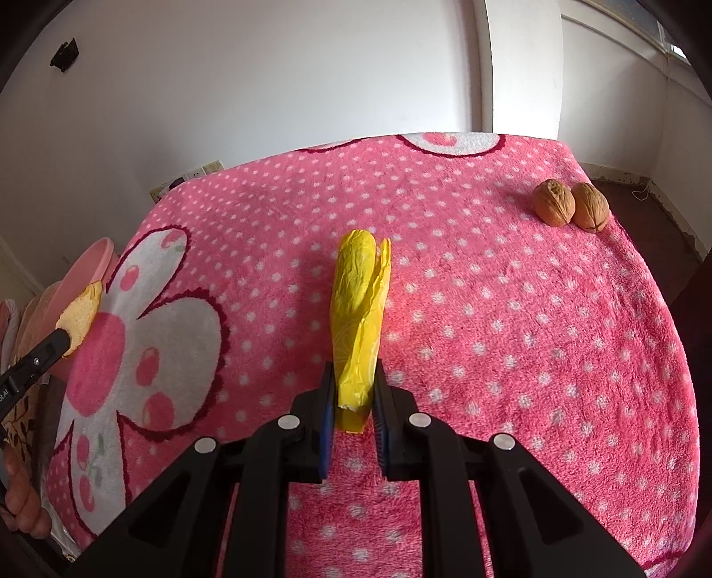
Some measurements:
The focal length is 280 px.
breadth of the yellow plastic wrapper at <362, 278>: 2.2cm.
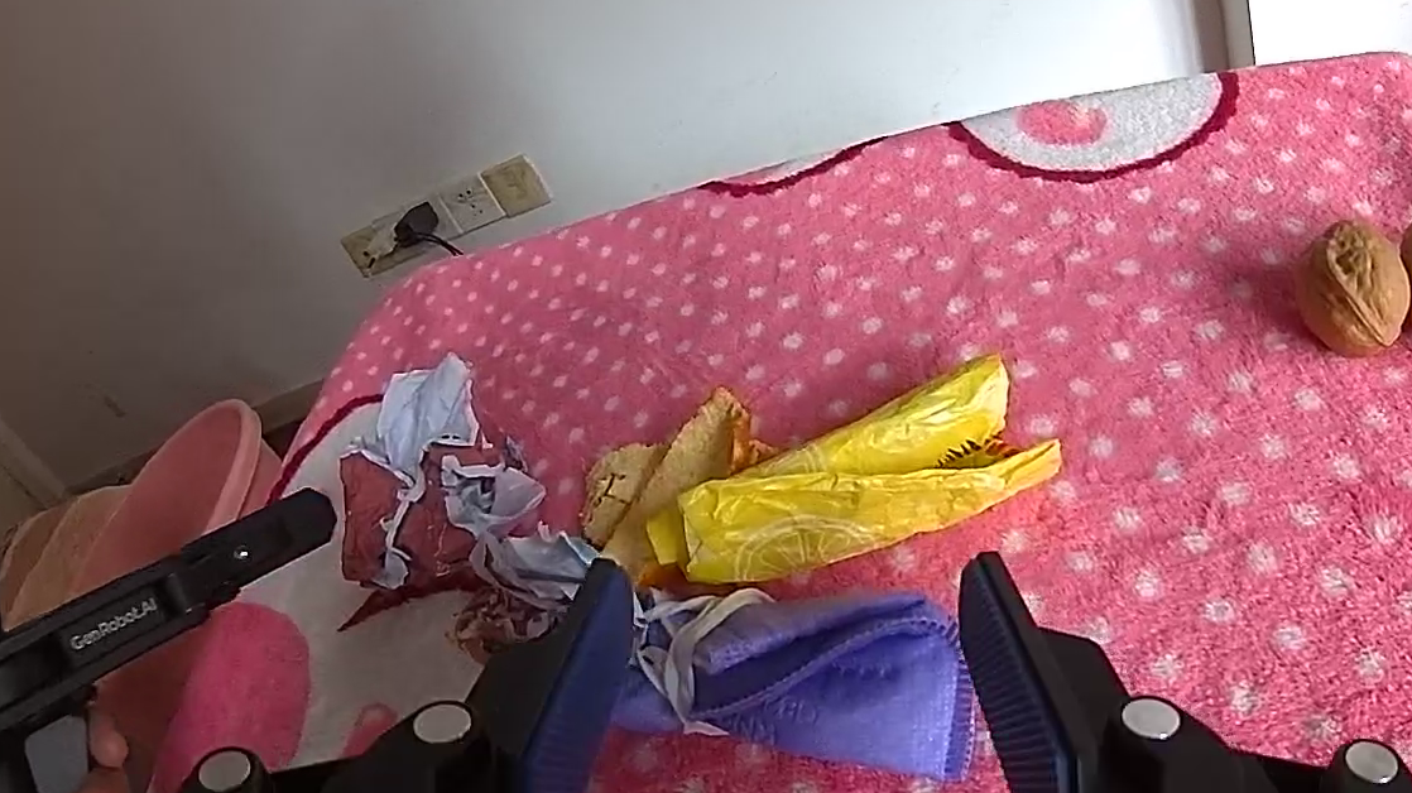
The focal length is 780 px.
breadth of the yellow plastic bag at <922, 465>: 2.9cm.
